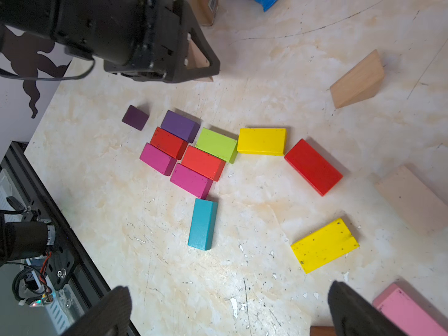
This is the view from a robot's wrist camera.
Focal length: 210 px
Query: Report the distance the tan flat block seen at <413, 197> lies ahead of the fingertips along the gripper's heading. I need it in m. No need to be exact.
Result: 0.11
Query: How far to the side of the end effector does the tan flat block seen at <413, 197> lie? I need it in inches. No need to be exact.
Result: 7 to the right
